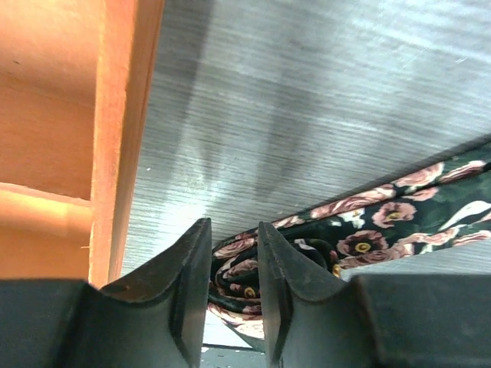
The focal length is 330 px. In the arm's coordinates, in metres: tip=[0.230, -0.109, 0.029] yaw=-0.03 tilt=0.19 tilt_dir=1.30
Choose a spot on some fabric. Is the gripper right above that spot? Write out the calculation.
Fabric: at (488, 193)
Spot straight below the gripper: (231, 201)
Error right in the image: about 0.113 m
Error up in the image: about 0.014 m
Image right, in the arm's axes = (cos(yaw), sin(yaw)) = (cos(-0.03), sin(-0.03)) = (1.000, -0.030)
Image up, in the arm's axes = (-sin(yaw), cos(yaw)) = (0.030, 1.000)
Move = error right * image right + error up * image up = 0.113 * (1.000, -0.030) + 0.014 * (0.030, 1.000) = (0.113, 0.011) m
New position = tip + move = (0.230, -0.109) + (0.113, 0.011) = (0.343, -0.098) m
Length of the move = sqrt(0.113^2 + 0.011^2) = 0.114 m
Lined up (within 0.02 m)? 0.114 >= 0.02, so no
